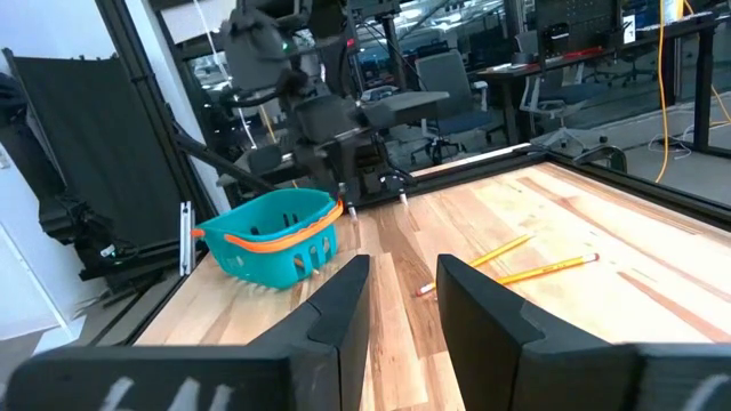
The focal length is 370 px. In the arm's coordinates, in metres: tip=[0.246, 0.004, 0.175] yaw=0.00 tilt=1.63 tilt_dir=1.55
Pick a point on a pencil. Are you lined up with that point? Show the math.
Pencil: pixel (506, 247)
Going straight down, the gripper lands: below the picture
Error right in the picture ≈ 0.128 m
Error up in the picture ≈ 0.345 m
Picture right, in the arm's axes = (cos(yaw), sin(yaw)) = (cos(0.00), sin(0.00)) = (1.000, 0.000)
Picture up, in the arm's axes = (-sin(yaw), cos(yaw)) = (0.000, 1.000)
Move = error right × picture right + error up × picture up = 0.128 × (1.000, 0.000) + 0.345 × (0.000, 1.000) = (0.128, 0.345) m
New position = tip + move = (0.246, 0.004) + (0.128, 0.345) = (0.374, 0.349) m
Length of the move = √(0.128² + 0.345²) = 0.368 m
Lined up (within 0.02 m)? 0.368 ≥ 0.02, so no
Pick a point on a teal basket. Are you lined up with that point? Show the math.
Teal basket: pixel (280, 266)
Going straight down, the gripper lands: below the picture
Error right in the picture ≈ -0.168 m
Error up in the picture ≈ 0.348 m
Picture right, in the arm's axes = (cos(yaw), sin(yaw)) = (cos(0.00), sin(0.00)) = (1.000, 0.000)
Picture up, in the arm's axes = (-sin(yaw), cos(yaw)) = (0.000, 1.000)
Move = error right × picture right + error up × picture up = -0.168 × (1.000, 0.000) + 0.348 × (0.000, 1.000) = (-0.168, 0.348) m
New position = tip + move = (0.246, 0.004) + (-0.168, 0.348) = (0.078, 0.352) m
Length of the move = √((-0.168)² + 0.348²) = 0.386 m
Lined up (within 0.02 m)? 0.386 ≥ 0.02, so no
